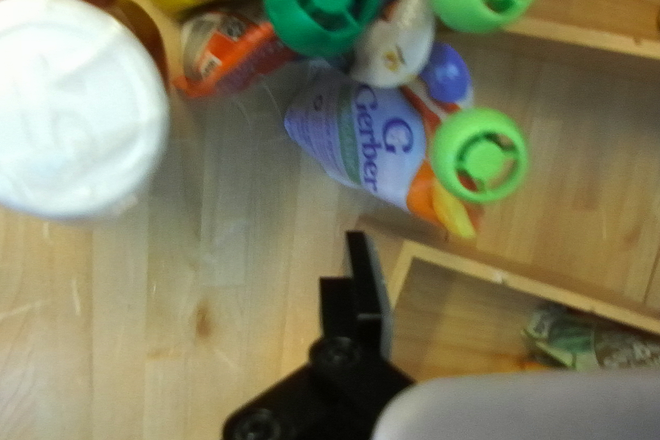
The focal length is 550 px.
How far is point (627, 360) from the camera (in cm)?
35.2
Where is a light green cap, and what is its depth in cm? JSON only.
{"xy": [477, 146], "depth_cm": 17.8}
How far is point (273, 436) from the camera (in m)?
0.10
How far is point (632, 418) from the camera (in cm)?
8.1
